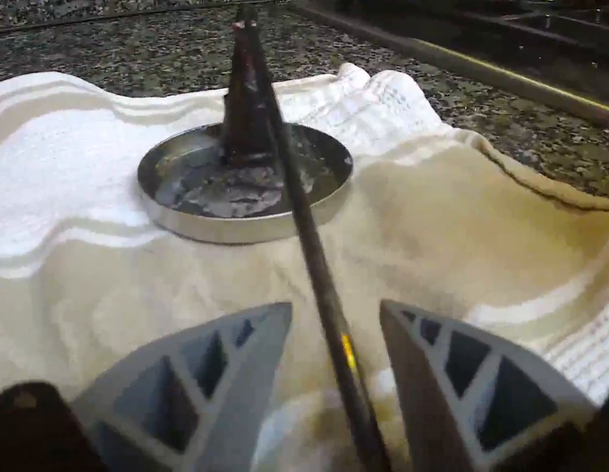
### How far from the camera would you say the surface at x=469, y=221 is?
0.181 m

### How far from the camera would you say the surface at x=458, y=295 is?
0.148 m

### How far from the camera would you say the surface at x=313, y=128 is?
0.228 m

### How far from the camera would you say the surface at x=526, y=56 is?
0.332 m

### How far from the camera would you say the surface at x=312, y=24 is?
0.466 m

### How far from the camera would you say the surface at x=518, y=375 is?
0.090 m

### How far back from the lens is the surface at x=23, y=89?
0.236 m

